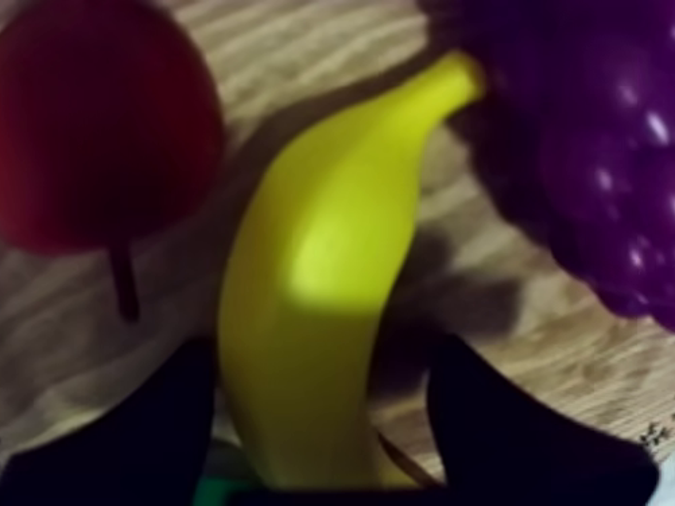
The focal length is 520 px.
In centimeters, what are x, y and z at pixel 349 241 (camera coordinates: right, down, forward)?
(0.2, -0.2, 9.7)

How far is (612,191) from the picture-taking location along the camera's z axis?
0.277 feet

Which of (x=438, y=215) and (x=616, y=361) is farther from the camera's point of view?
(x=616, y=361)

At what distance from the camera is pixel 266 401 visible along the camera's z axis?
0.103m

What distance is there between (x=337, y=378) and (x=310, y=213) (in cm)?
3.5

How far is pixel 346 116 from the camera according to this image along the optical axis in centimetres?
10.2

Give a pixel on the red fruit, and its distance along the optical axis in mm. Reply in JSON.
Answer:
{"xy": [89, 120], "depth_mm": 70}

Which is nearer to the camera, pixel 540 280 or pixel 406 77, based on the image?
pixel 406 77

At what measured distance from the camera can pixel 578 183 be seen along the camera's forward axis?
0.285 ft

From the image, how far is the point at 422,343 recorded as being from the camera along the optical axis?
149mm

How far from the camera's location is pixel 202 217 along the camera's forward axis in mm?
126

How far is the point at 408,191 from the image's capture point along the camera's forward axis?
10.3 cm

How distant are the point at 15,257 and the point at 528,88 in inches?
5.05

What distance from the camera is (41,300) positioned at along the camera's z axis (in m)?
0.126

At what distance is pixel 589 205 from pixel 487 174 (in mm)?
44

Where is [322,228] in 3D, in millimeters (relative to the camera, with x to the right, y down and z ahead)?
(-3, -5, 95)

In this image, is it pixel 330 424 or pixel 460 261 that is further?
pixel 460 261

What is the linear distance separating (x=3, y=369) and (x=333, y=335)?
104 millimetres
